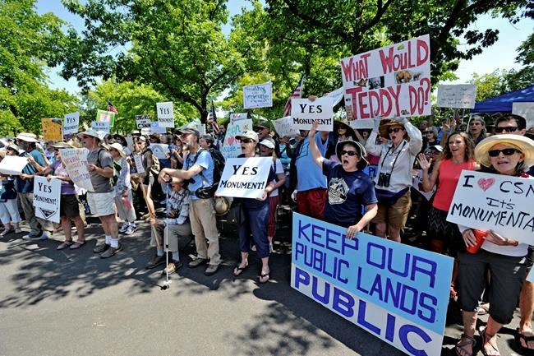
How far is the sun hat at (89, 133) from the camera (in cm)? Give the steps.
Edges: (79, 132), (103, 138)
Actual size across the line of sight: about 34.5 cm
Size in pixels = sqrt((103 - 79)^2 + (138 - 132)^2) = 25 px
Focal length: about 250 px
Distance = focal length * actual size / size in pixels = 250 * 34.5 / 25 = 345.0 cm
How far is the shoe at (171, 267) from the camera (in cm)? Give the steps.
Edges: (163, 275), (179, 261)
Actual size across the line of sight: about 26.6 cm
Size in pixels = sqrt((179 - 163)^2 + (275 - 261)^2) = 21 px
Distance = focal length * actual size / size in pixels = 250 * 26.6 / 21 = 316.7 cm
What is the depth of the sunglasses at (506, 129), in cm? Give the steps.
Edges: (494, 130), (517, 129)
Actual size across the line of sight: about 18.8 cm
Size in pixels = sqrt((517 - 494)^2 + (130 - 129)^2) = 23 px
Distance = focal length * actual size / size in pixels = 250 * 18.8 / 23 = 204.3 cm
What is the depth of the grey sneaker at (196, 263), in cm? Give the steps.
Edges: (188, 266), (207, 259)
Actual size across the line of sight: about 26.9 cm
Size in pixels = sqrt((207 - 188)^2 + (266 - 259)^2) = 20 px
Distance = focal length * actual size / size in pixels = 250 * 26.9 / 20 = 336.2 cm
